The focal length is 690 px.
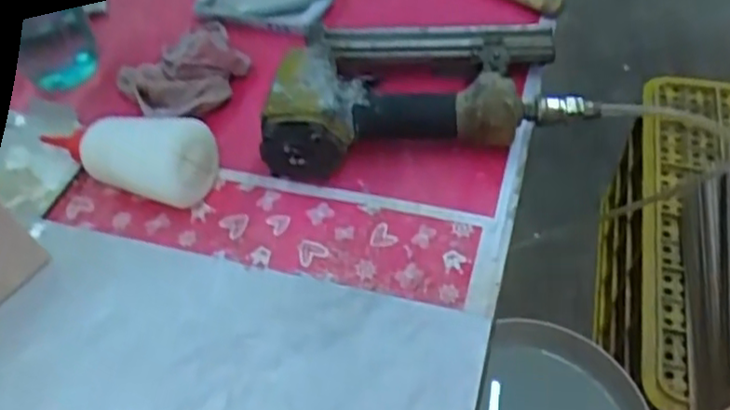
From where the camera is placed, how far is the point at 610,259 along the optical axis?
120.5 cm

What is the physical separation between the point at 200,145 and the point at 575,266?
0.98 metres

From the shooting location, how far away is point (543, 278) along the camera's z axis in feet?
4.42

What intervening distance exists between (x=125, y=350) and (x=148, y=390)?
3.3cm

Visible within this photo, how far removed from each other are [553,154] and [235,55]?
76.3cm

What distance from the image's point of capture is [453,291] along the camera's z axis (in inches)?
18.34

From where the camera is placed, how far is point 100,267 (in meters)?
0.48

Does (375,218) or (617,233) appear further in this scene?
(617,233)

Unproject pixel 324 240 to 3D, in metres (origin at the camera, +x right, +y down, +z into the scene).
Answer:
(-0.030, 0.026, 0.501)

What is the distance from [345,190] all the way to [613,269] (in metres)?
0.81

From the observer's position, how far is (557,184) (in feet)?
4.37

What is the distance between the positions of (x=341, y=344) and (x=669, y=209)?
702 millimetres

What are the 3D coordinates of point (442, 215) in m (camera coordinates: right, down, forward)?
(0.058, 0.008, 0.509)

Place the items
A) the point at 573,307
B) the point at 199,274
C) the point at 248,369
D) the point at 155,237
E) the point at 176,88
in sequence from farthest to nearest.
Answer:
the point at 573,307 > the point at 176,88 > the point at 155,237 > the point at 199,274 > the point at 248,369

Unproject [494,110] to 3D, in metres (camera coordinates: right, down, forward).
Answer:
(0.096, -0.070, 0.506)

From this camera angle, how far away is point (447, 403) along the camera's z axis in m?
0.41

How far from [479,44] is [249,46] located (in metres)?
0.21

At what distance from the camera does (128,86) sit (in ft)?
2.02

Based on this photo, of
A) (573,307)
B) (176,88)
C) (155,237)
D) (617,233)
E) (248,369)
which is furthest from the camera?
(573,307)

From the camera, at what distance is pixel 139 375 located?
0.43 meters

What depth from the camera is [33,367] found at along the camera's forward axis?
0.44 metres

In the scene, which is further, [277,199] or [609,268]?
[609,268]

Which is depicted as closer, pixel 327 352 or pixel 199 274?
pixel 327 352
